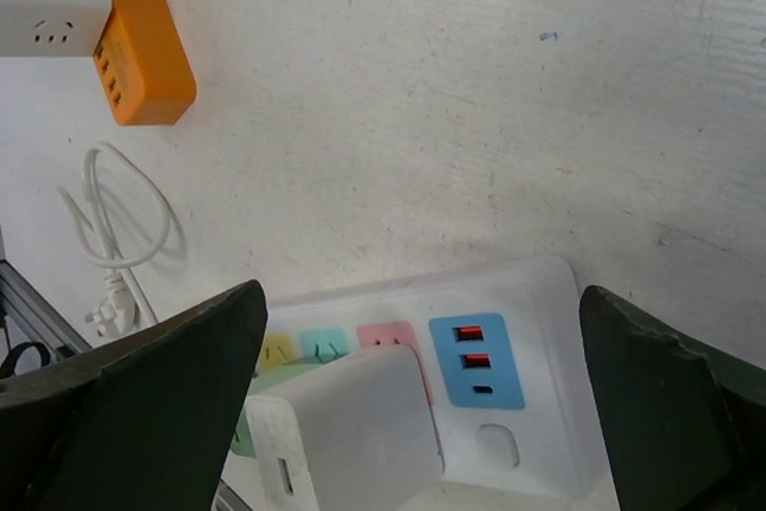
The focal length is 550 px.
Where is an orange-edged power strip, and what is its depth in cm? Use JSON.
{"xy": [143, 67], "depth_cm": 30.0}
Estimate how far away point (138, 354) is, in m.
0.093
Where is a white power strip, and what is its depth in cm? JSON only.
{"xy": [491, 331], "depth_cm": 18.1}
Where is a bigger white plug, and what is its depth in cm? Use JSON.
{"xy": [343, 432], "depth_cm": 17.5}
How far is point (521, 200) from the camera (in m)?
0.201
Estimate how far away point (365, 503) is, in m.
0.178
